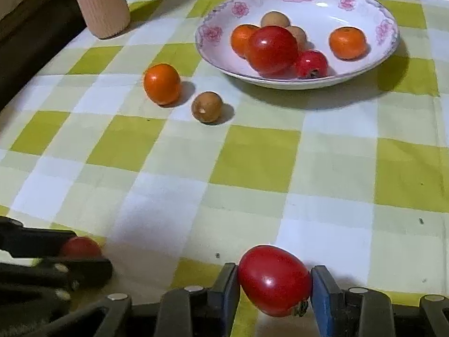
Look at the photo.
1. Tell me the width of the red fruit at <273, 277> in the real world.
Close to 2.9 cm.
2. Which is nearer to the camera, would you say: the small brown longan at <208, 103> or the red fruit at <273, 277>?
The red fruit is in front.
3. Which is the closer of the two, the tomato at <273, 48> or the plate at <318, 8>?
The tomato, I think.
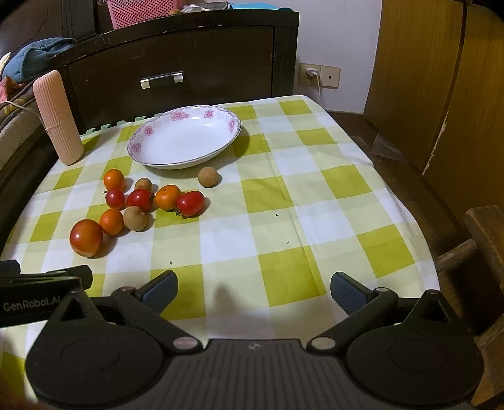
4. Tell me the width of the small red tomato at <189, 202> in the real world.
Close to 3.2 cm.
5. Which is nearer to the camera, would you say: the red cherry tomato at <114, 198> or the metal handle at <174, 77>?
The red cherry tomato is in front.
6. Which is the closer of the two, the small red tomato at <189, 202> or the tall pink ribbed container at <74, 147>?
The small red tomato, I think.
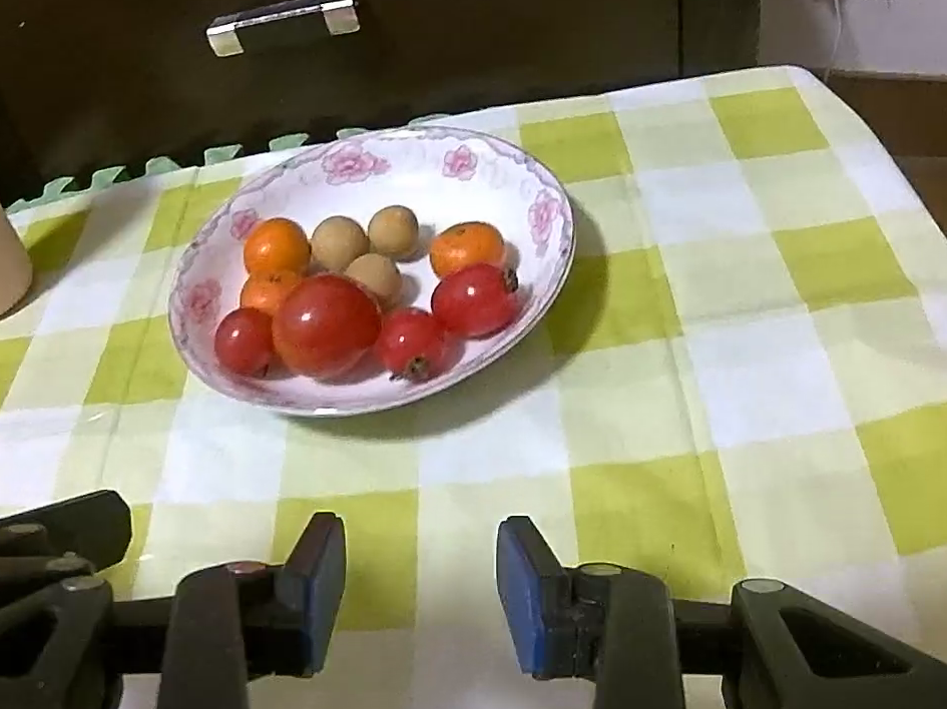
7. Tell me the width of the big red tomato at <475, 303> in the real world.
Close to 3.5 cm.
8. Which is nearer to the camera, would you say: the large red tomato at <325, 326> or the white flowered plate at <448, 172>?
The large red tomato is in front.
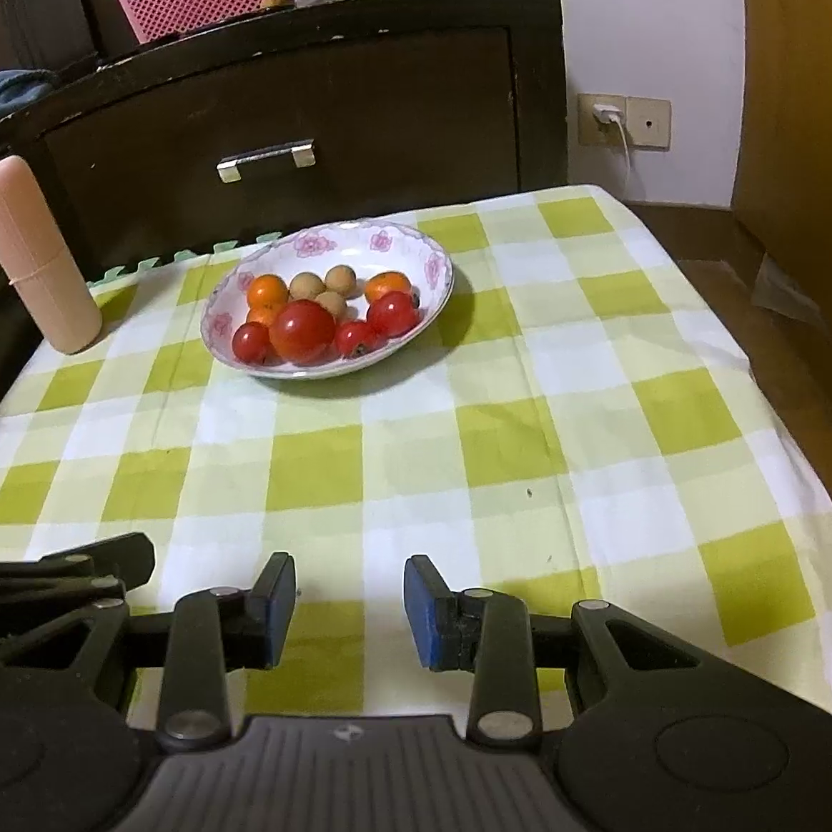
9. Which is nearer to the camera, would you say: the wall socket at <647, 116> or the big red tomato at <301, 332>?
The big red tomato is in front.
